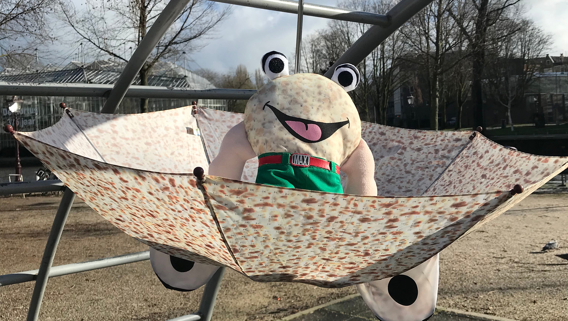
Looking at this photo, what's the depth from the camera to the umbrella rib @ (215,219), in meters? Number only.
1.244

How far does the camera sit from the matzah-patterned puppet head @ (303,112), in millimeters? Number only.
1438

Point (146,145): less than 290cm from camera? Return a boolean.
true

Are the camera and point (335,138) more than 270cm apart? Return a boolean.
false

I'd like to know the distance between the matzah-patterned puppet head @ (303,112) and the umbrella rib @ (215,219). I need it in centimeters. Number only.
32.3

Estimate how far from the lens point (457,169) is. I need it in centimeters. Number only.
159.3

